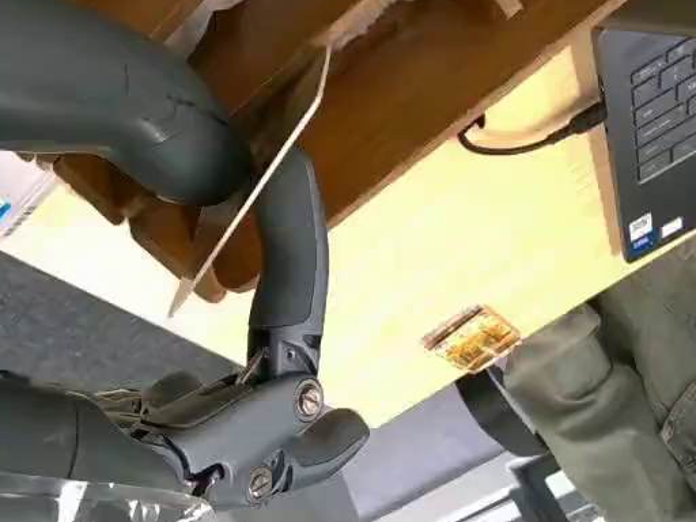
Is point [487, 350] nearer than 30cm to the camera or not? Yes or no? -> no
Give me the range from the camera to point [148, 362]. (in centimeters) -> Maybe 162.2cm.
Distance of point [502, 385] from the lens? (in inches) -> I'd say 33.6in.
